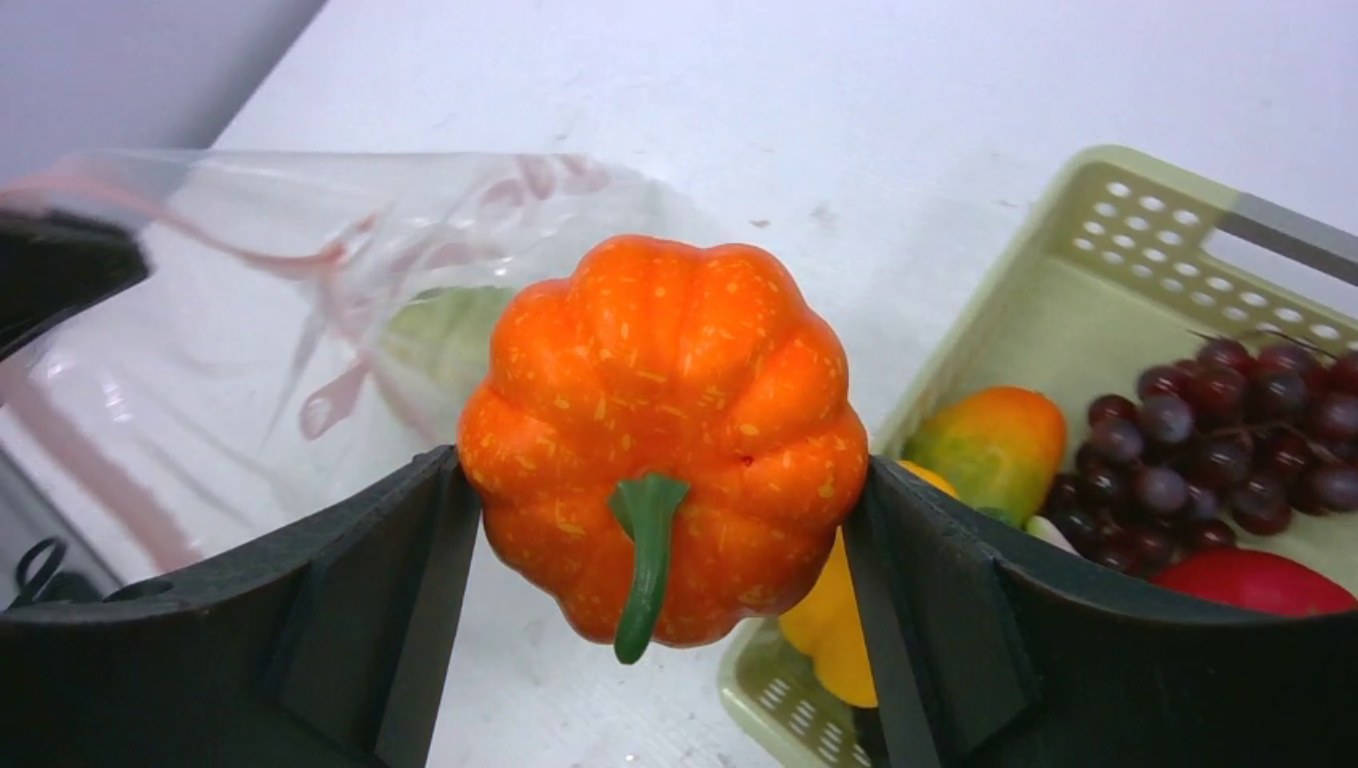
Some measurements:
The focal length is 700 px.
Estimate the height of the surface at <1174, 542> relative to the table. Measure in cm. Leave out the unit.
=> 3.7
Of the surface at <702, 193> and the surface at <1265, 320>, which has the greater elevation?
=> surface at <1265, 320>
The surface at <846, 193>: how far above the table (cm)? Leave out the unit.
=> 0.0
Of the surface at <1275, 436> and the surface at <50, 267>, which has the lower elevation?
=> surface at <1275, 436>
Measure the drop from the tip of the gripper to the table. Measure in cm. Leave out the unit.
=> 23.8
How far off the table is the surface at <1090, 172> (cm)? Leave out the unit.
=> 7.8
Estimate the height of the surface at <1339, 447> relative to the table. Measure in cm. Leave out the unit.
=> 5.3
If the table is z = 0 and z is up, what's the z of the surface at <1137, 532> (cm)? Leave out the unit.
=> 3.8
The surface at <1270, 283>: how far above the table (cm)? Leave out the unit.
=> 5.6
